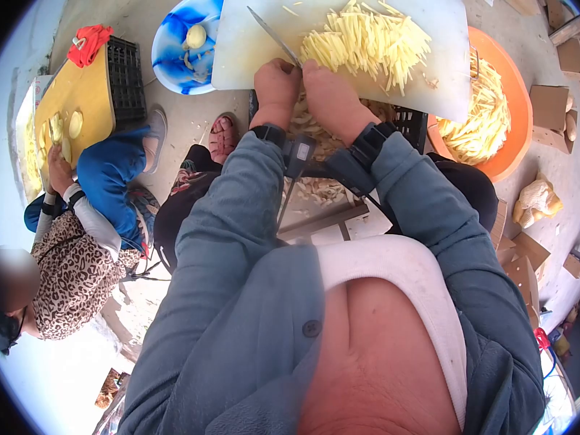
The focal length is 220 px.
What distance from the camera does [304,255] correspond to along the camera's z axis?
21.7cm

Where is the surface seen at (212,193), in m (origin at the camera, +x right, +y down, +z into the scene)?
(-0.102, -0.031, 0.280)

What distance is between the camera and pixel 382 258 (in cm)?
19.6

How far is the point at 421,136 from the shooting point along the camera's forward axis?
1.294ft

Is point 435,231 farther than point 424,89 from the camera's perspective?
No

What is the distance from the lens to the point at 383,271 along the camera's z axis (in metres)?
0.183

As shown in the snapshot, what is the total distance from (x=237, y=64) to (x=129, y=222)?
502 mm

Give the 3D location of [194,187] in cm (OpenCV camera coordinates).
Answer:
(-14.5, -4.5, 31.4)

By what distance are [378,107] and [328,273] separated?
1.619 feet

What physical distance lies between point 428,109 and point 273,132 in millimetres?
333

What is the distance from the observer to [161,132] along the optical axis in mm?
642

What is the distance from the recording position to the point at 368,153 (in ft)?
0.840

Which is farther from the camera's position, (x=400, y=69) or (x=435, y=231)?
(x=400, y=69)

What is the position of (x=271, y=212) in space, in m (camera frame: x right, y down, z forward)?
(-0.023, -0.006, 0.285)

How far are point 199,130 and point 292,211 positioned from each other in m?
0.426

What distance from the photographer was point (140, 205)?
26.88 inches

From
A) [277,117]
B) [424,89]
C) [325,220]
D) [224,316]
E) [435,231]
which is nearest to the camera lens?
[224,316]

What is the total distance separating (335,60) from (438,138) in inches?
13.08

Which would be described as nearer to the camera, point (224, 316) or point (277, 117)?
point (224, 316)

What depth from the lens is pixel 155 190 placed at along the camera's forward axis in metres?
0.738

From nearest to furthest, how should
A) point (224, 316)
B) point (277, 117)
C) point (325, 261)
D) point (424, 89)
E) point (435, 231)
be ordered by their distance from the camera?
point (224, 316) < point (325, 261) < point (435, 231) < point (277, 117) < point (424, 89)

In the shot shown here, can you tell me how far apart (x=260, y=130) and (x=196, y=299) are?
227 millimetres

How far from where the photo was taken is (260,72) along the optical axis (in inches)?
11.90
